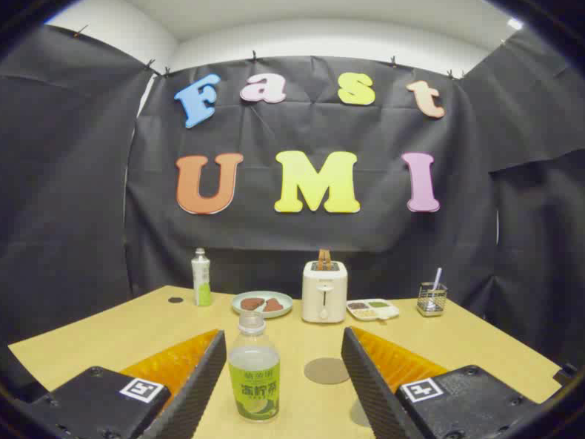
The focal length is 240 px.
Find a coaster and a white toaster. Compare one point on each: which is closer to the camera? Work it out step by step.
Coaster: at (325, 370), depth ≈ 37.3 cm
White toaster: at (325, 282), depth ≈ 63.7 cm
Depths: 37.3 < 63.7
Answer: coaster
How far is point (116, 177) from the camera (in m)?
0.85
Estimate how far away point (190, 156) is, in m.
1.00
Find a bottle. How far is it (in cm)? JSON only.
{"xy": [252, 353], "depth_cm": 22.4}
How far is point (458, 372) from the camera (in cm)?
6.1
